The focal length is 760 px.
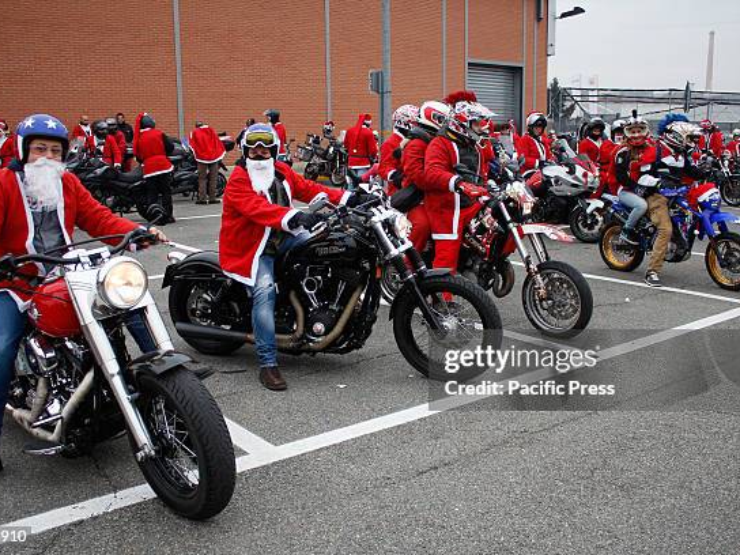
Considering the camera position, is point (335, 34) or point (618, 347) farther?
point (335, 34)

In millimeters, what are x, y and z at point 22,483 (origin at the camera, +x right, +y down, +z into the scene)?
(-1777, 1054, 3839)

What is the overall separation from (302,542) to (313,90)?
25673 millimetres

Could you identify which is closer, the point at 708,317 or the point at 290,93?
the point at 708,317

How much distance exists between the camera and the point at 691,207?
8.56m

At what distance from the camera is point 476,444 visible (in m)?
4.33

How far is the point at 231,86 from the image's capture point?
25.3 m

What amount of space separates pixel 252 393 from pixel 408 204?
265 centimetres

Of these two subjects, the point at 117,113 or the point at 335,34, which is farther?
the point at 335,34

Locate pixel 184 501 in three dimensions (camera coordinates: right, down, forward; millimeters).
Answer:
(-828, 998, 3364)

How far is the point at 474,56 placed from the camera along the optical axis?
3370cm

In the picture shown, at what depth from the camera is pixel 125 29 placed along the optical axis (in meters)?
22.8

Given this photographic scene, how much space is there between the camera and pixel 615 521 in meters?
3.43

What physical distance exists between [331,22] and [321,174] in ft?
26.6

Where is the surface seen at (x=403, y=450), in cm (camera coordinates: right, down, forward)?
(19, 97, 423)

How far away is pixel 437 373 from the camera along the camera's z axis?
5343mm

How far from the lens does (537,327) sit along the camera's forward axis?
6.46 m

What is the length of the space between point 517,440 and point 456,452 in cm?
41

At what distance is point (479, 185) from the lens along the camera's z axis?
6769 mm

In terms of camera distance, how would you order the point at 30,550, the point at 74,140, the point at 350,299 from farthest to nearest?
1. the point at 74,140
2. the point at 350,299
3. the point at 30,550

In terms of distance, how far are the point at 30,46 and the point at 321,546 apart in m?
21.4

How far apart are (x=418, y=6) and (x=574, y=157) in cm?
1960

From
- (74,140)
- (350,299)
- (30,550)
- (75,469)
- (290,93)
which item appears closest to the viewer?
(30,550)
